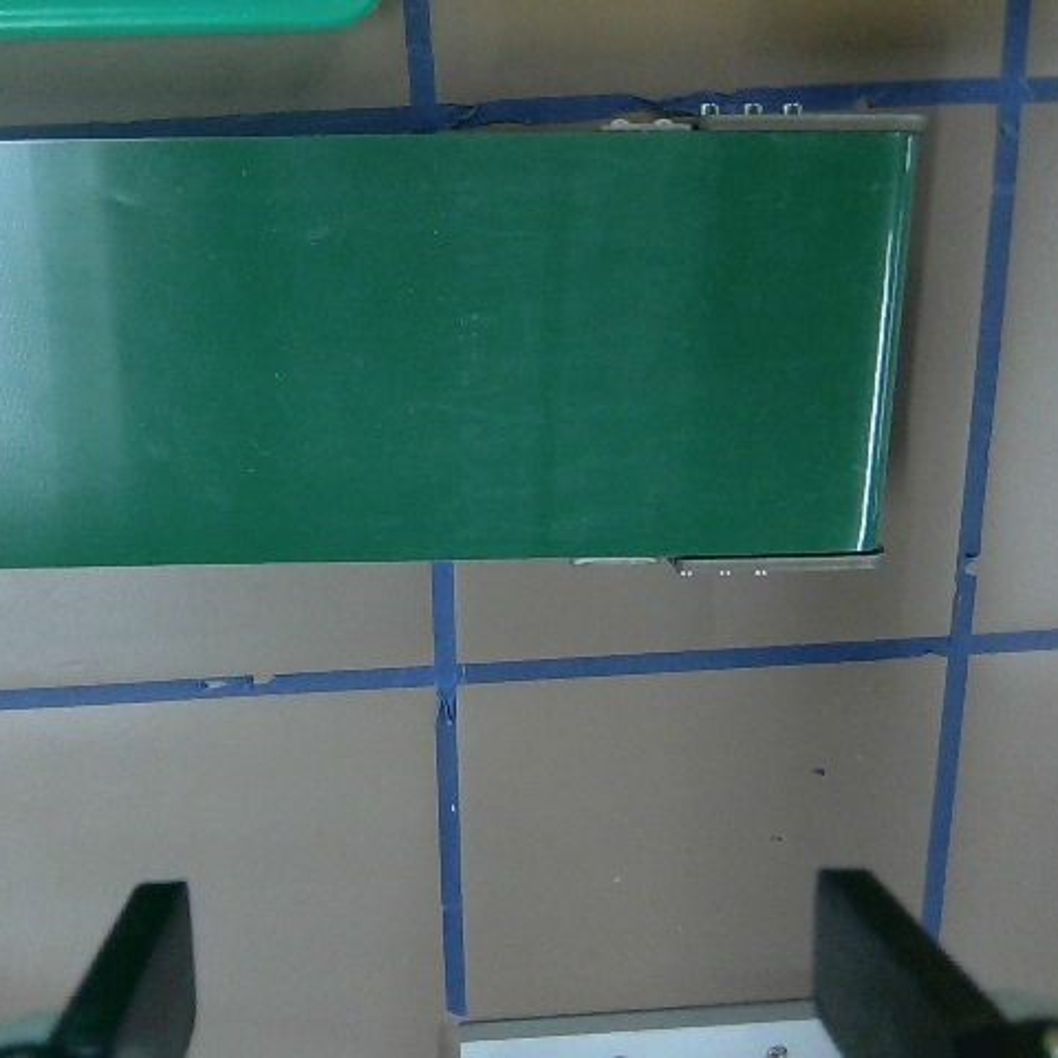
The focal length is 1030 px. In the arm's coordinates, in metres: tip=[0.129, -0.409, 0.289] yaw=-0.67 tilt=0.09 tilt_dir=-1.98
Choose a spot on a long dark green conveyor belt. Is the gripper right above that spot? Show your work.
Long dark green conveyor belt: at (463, 342)
Spot straight below the gripper: (439, 566)
Error right in the image: about 0.010 m
Error up in the image: about 0.081 m
Image right, in the arm's axes = (cos(yaw), sin(yaw)) = (cos(-0.67), sin(-0.67)) = (0.784, -0.621)
Image up, in the arm's axes = (-sin(yaw), cos(yaw)) = (0.621, 0.784)
Move = error right * image right + error up * image up = 0.010 * (0.784, -0.621) + 0.081 * (0.621, 0.784) = (0.058, 0.057) m
New position = tip + move = (0.129, -0.409) + (0.058, 0.057) = (0.187, -0.352) m
Distance to move = sqrt(0.058^2 + 0.057^2) = 0.081 m
Lined up (within 0.02 m)? 0.081 >= 0.02, so no
